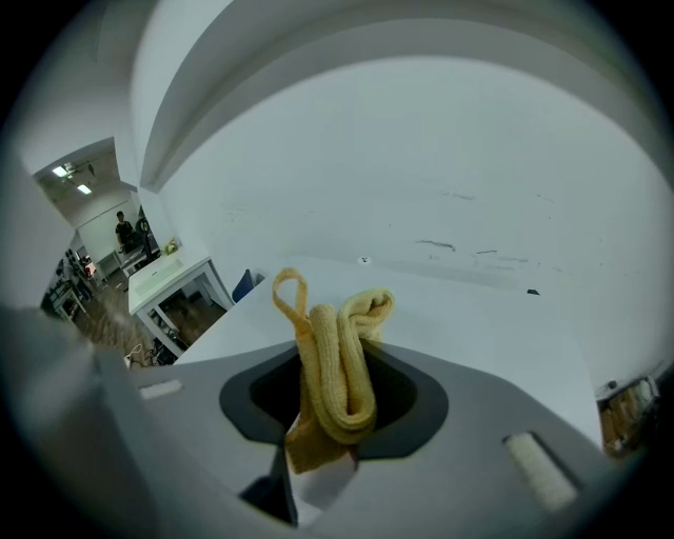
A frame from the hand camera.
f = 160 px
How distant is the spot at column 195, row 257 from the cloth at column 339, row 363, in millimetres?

Approximately 1323 mm.

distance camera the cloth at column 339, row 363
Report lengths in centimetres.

Approximately 8.1 cm.

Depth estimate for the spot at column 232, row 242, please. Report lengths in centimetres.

Approximately 64.6 cm.

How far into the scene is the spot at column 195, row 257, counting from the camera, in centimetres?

Approximately 92.3 cm.

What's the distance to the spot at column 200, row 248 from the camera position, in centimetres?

Approximately 93.6 cm.

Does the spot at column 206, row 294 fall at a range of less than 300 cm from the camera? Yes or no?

Yes.

